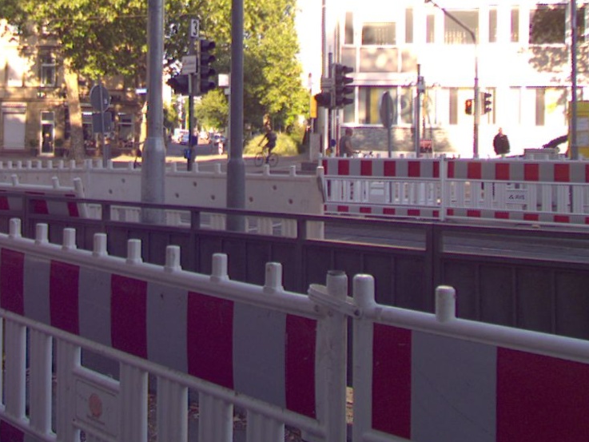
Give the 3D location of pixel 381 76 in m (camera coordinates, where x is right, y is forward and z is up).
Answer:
(4.05, 38.63, 6.69)

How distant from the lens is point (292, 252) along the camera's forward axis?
10499 millimetres

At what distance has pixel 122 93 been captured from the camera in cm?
5502

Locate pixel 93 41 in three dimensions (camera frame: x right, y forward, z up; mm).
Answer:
(-9557, 36630, 8269)

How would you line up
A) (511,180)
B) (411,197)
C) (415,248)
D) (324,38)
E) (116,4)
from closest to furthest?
(415,248), (511,180), (411,197), (116,4), (324,38)

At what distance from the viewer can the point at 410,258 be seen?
33.7 ft

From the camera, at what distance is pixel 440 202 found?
47.7 ft

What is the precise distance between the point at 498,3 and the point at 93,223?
36228mm

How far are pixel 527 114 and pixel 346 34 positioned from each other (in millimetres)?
10650

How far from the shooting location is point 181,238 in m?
11.8

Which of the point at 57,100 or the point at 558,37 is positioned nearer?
the point at 558,37

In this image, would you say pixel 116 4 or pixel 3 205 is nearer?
pixel 3 205

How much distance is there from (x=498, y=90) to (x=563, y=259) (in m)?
28.8

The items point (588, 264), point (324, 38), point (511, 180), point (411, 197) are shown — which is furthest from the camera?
point (324, 38)

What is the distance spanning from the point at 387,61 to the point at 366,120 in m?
2.95

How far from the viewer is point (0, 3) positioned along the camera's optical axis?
119 feet

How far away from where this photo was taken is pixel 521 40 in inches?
1516

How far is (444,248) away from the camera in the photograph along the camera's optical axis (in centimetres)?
1152

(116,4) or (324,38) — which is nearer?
(116,4)

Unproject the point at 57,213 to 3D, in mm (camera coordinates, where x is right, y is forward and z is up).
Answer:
(-1607, 5293, 38)

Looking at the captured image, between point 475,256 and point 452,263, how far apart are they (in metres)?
0.92

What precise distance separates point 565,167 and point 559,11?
33.2 m

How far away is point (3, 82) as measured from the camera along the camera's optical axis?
166 feet
